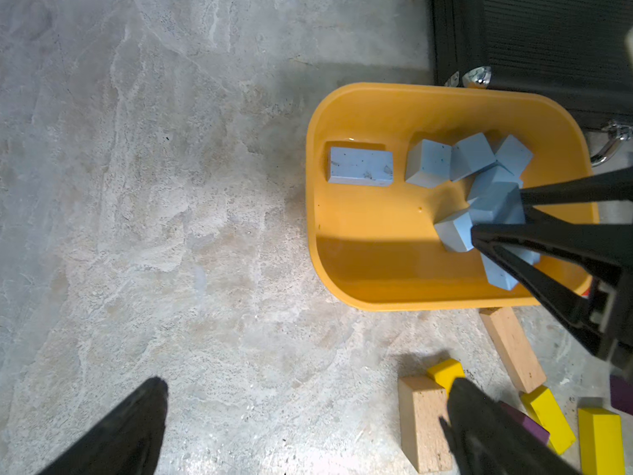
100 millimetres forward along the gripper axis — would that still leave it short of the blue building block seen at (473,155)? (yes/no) Yes.
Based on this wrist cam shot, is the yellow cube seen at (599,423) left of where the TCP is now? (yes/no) No.
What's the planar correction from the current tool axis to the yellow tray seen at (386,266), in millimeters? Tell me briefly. Move the gripper 76 millimetres right and 67 millimetres down.
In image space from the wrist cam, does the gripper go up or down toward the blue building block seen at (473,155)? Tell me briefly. Shift up.
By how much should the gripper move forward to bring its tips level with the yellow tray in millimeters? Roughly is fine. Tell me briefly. Still 163 millimetres.
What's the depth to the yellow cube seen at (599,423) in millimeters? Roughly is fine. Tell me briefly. Depth: 269 millimetres.
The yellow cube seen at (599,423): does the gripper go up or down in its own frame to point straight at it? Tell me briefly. Shift down.
